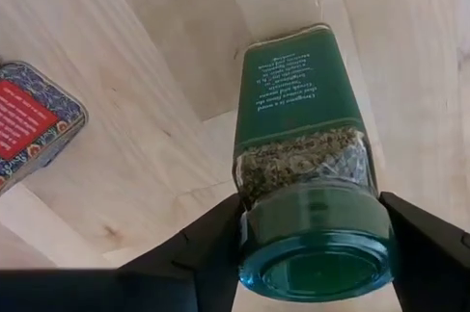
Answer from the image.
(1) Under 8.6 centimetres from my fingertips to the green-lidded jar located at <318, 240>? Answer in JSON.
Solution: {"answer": true}
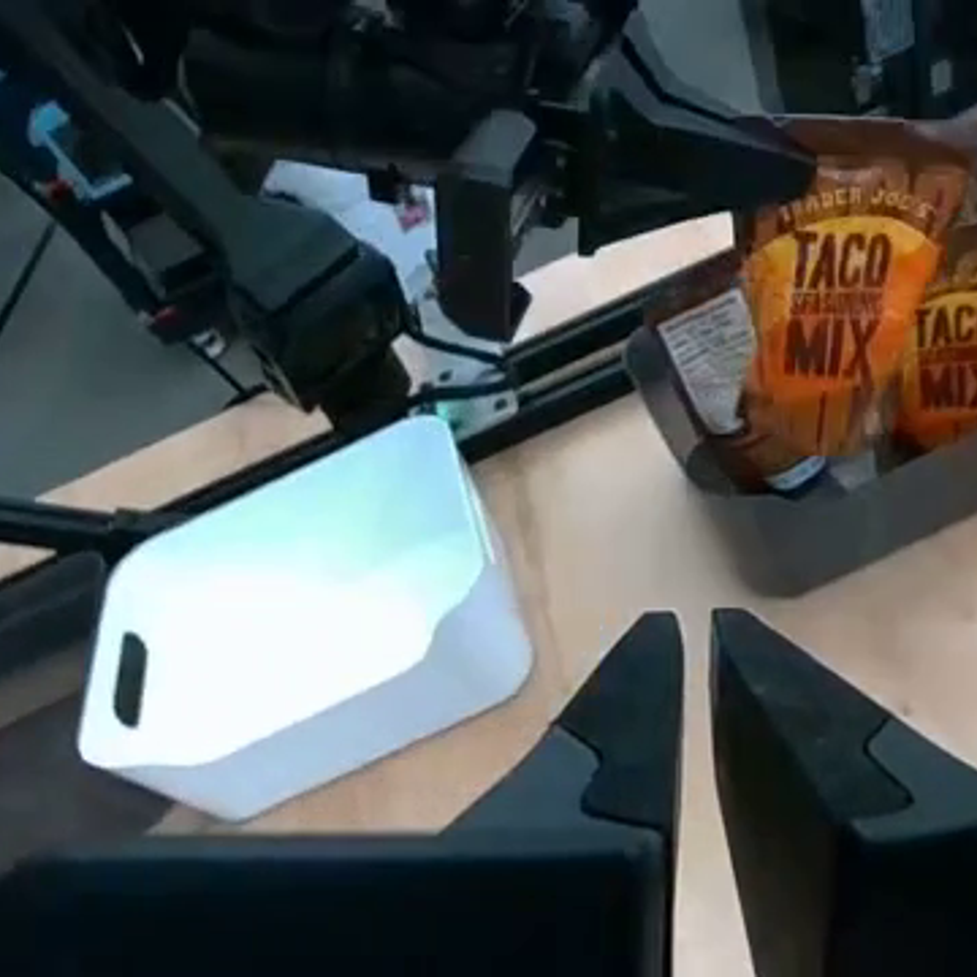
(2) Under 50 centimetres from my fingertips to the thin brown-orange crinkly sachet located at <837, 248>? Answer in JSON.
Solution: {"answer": true}
